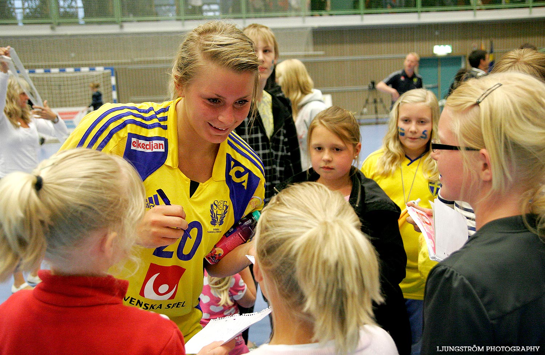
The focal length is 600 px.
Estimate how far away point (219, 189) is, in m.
1.696
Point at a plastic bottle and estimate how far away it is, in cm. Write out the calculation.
Location: (234, 237)
Edges: (208, 262), (260, 213)
Apparent span = sqrt((260 - 208)^2 + (262 - 213)^2) = 71 px
Real span: about 20.2 cm
Distance from the camera = focal length * real span / apparent span = 600 * 20.2 / 71 = 170.7 cm
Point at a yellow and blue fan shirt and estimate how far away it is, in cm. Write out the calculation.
Location: (170, 186)
Edges: (148, 102), (200, 328)
Apparent span = sqrt((200 - 148)^2 + (328 - 102)^2) = 232 px
Real span: about 62.6 cm
Distance from the camera = focal length * real span / apparent span = 600 * 62.6 / 232 = 161.9 cm
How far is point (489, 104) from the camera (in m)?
1.295
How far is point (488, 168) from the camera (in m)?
1.308
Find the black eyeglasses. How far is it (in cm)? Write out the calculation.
Location: (448, 146)
Edges: (431, 145), (480, 149)
Apparent span = sqrt((480 - 431)^2 + (149 - 145)^2) = 49 px
Real span: about 11.3 cm
Distance from the camera = focal length * real span / apparent span = 600 * 11.3 / 49 = 138.4 cm
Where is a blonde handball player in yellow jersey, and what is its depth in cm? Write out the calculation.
Location: (188, 169)
Edges: (186, 339), (208, 23)
Apparent span = sqrt((208 - 186)^2 + (339 - 23)^2) = 317 px
Real span: about 85.3 cm
Distance from the camera = focal length * real span / apparent span = 600 * 85.3 / 317 = 161.5 cm
